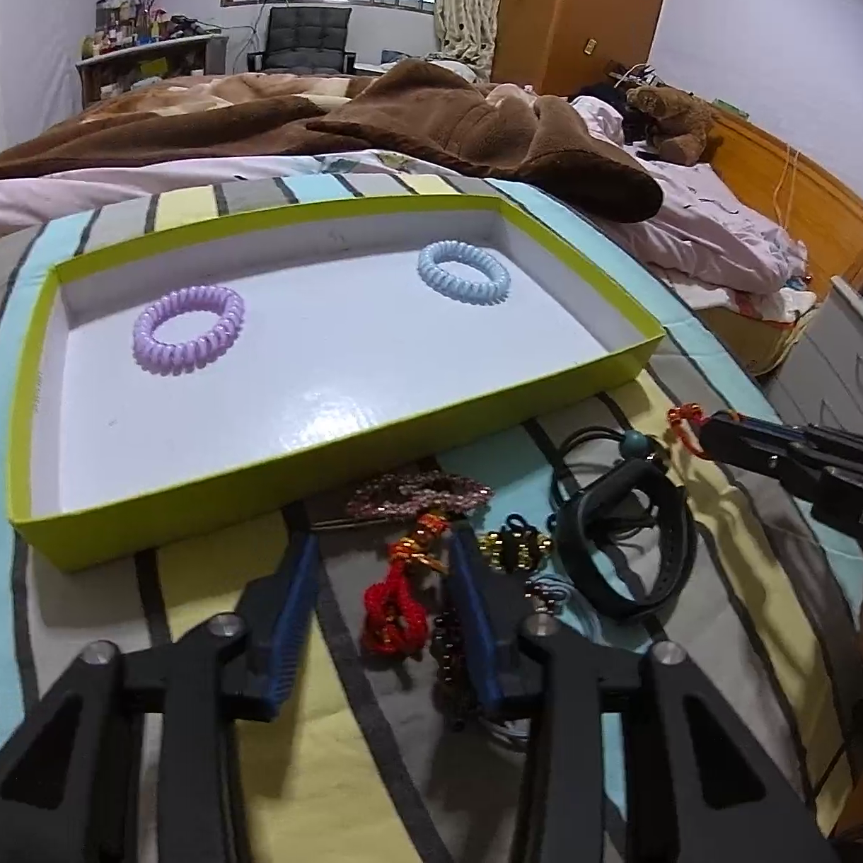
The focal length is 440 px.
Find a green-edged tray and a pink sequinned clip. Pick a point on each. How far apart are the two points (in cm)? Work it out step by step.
Green-edged tray: at (33, 397), depth ~ 12.4 cm
Pink sequinned clip: at (419, 495), depth ~ 13.8 cm
Gap across the image ~ 14.5 cm
Depth gap = 13.8 - 12.4 = 1.4 cm
Total distance = sqrt(gap across the image**2 + depth gap**2) = sqrt(14.5**2 + 1.4**2) = 14.6 cm
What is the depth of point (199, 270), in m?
0.206
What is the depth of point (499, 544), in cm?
12.8
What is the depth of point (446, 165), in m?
0.486
